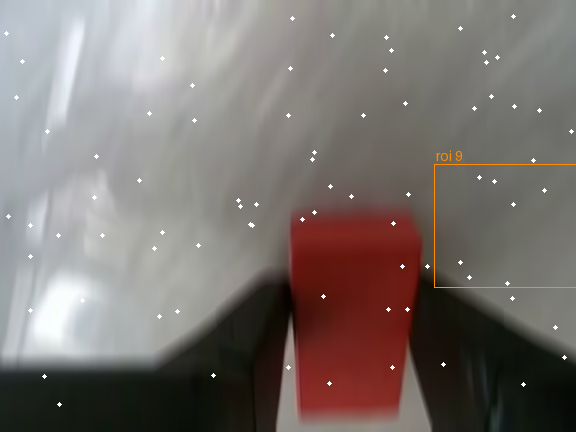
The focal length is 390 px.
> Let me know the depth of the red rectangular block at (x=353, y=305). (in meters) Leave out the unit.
0.091
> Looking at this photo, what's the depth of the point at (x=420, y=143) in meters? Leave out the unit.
0.083
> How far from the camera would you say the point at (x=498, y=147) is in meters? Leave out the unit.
0.083
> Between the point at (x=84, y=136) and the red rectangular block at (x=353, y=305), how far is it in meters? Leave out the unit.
0.070
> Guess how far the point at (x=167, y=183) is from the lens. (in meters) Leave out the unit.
0.088
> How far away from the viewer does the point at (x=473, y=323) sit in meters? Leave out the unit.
0.070
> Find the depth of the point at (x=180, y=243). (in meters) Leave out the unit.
0.095
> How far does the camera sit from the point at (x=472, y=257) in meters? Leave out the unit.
0.096
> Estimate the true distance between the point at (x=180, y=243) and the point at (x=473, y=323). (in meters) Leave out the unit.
0.067
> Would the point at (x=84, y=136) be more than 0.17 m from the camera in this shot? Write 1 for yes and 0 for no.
0
